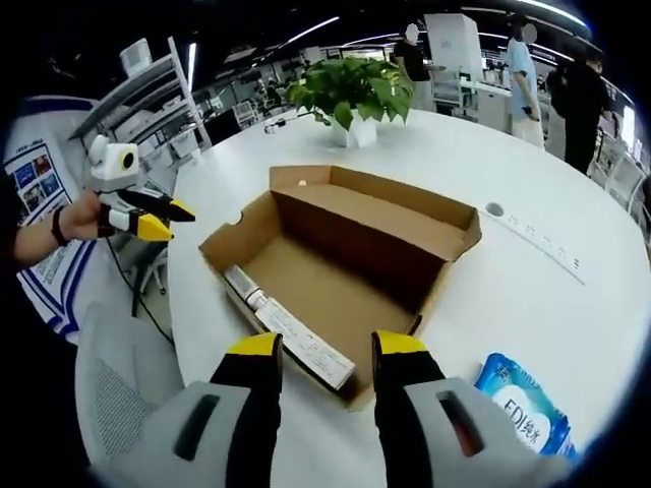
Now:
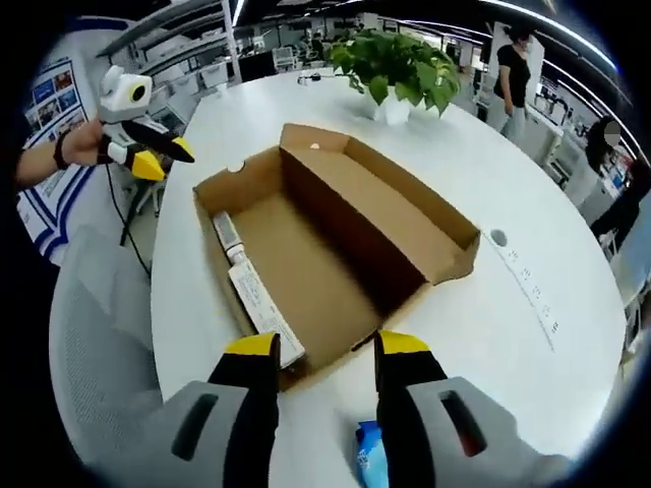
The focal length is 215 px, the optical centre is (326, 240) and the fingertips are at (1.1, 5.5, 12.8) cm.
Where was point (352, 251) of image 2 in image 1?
[367, 267]
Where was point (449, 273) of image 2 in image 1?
[463, 248]
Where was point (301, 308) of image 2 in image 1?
[338, 329]
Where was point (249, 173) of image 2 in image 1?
[248, 222]
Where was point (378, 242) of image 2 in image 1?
[390, 247]
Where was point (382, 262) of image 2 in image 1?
[399, 264]
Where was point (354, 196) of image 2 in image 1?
[353, 213]
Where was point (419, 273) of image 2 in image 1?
[437, 258]
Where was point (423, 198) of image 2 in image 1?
[417, 200]
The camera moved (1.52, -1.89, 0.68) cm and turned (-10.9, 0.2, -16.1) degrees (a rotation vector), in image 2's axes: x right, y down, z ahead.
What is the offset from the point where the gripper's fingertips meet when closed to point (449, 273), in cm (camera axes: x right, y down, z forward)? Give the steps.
Same point in image 1: (463, 248)
Lens distortion: too large to triangulate
Estimated depth ~ 17.4 cm
Right of the camera ~ 11.3 cm
Down from the camera ~ 3.1 cm
Offset = (right, down, depth) - fingertips = (11.3, 3.1, 17.4) - (1.1, 5.5, 12.8) = (10.2, -2.4, 4.6) cm
Between the fingers? no
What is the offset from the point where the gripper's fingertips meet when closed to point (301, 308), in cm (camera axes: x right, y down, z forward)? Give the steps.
Same point in image 1: (338, 329)
Lens distortion: too large to triangulate
Estimated depth ~ 24.4 cm
Right of the camera ~ -3.0 cm
Down from the camera ~ 8.1 cm
Offset = (right, down, depth) - fingertips = (-3.0, 8.1, 24.4) - (1.1, 5.5, 12.8) = (-4.1, 2.6, 11.6) cm
Between the fingers? no
